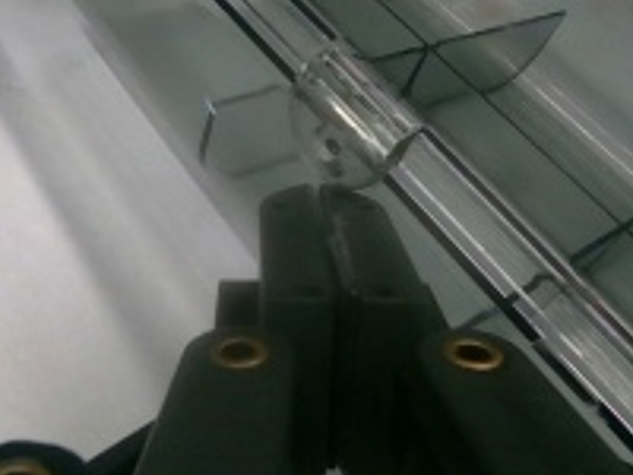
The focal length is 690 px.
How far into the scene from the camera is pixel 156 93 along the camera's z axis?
0.465 feet

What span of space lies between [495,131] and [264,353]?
0.464 ft

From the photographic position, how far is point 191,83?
12.2cm

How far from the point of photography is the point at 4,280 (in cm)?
12.7

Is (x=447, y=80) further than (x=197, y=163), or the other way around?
(x=447, y=80)

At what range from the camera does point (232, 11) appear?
0.329ft

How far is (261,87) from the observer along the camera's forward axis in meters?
0.10

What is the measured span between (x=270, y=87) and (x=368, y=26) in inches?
4.73

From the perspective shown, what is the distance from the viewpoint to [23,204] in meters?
0.14

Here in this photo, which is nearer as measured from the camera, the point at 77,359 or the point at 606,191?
the point at 77,359

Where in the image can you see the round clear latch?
(349, 125)

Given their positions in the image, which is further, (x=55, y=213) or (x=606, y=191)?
(x=606, y=191)

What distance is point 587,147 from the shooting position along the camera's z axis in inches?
7.76

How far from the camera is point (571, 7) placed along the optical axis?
0.19 meters

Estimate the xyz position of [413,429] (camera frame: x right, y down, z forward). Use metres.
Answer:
(0.010, 0.019, 0.071)

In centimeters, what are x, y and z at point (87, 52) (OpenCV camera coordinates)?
(-5.9, -4.8, 17.2)

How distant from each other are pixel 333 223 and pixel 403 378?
0.082 feet

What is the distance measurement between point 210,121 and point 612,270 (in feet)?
0.35
